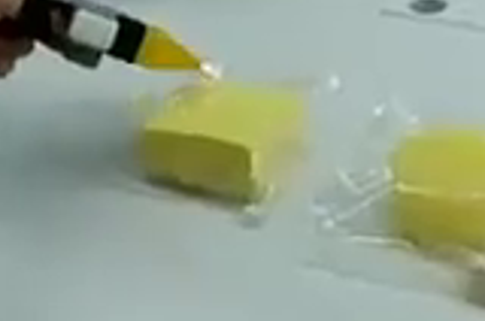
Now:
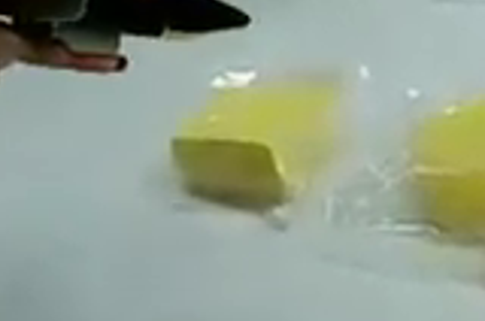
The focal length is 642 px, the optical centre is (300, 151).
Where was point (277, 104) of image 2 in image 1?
[252, 106]
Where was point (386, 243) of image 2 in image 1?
[361, 253]
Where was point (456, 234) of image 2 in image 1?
[427, 250]
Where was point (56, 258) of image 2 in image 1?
[13, 238]
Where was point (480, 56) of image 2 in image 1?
[433, 77]
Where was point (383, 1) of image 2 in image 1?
[332, 6]
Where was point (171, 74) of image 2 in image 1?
hidden
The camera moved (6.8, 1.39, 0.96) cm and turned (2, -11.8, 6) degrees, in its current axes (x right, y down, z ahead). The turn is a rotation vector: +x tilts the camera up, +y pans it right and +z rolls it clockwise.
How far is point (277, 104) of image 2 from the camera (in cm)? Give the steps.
In image 1: (252, 106)
Lens distortion: small
Corrected for the turn = (252, 106) rotated by (-2, 11.8, -6) degrees = (381, 127)
Disparity in x = 381 − 277 = 104 px
Pixels from centre = 381 − 300 = 81 px
Depth = (focal length × move right − pixels from centre × move ahead) ÷ disparity = (642 × 6.8 − 81 × 0.96) ÷ 104 = (4365.6 − 77.76) ÷ 104 = 4287.84 ÷ 104 = 41.2 cm
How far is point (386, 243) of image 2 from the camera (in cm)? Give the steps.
In image 1: (361, 253)
Lens distortion: small
Corrected for the turn = (361, 253) rotated by (-2, 11.8, -6) degrees = (512, 267)
Disparity in x = 512 − 386 = 126 px
Pixels from centre = 512 − 300 = 212 px
Depth = (focal length × move right − pixels from centre × move ahead) ÷ disparity = (642 × 6.8 − 212 × 0.96) ÷ 126 = (4365.6 − 203.52) ÷ 126 = 4162.08 ÷ 126 = 33.0 cm
